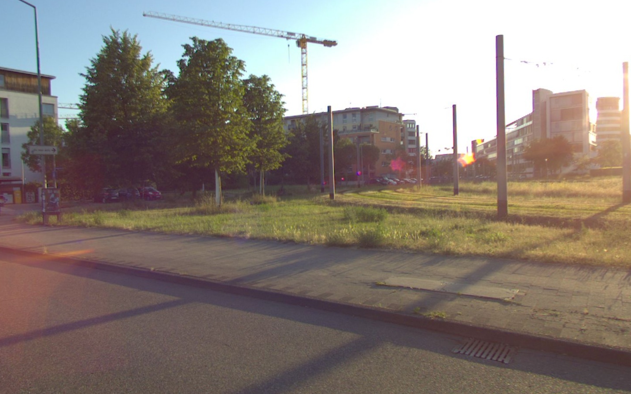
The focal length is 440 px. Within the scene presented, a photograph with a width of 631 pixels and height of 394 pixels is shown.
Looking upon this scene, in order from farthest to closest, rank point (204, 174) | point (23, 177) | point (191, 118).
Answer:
point (23, 177) → point (204, 174) → point (191, 118)

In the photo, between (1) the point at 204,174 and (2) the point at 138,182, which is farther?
(1) the point at 204,174

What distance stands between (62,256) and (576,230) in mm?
13091

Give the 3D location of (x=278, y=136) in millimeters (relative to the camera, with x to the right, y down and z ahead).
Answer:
(-2386, -3793, 27947)

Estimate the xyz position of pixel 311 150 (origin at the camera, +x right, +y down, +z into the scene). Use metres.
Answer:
(-0.56, -5.14, 50.33)

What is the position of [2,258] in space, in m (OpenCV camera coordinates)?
(-7.30, 1.40, 9.73)

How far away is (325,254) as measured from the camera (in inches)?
335

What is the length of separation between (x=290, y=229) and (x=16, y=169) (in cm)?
4931

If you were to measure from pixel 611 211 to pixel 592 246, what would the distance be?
321 inches

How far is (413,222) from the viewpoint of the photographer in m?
14.8

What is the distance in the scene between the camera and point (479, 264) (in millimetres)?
7224

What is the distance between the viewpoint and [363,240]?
9199 mm

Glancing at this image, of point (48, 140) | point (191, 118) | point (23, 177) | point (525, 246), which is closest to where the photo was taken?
point (525, 246)

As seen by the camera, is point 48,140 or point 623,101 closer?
point 623,101

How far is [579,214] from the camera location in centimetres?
1583

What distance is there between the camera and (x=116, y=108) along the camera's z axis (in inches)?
957

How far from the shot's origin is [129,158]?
84.3 feet

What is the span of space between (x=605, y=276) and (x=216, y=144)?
16.5 meters

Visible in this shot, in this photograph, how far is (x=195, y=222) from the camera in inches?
597

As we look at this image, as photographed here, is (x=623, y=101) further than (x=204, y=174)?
No

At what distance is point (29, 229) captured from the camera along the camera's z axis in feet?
50.8

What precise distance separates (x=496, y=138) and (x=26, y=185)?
51994 mm

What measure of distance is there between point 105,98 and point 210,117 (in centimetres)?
951
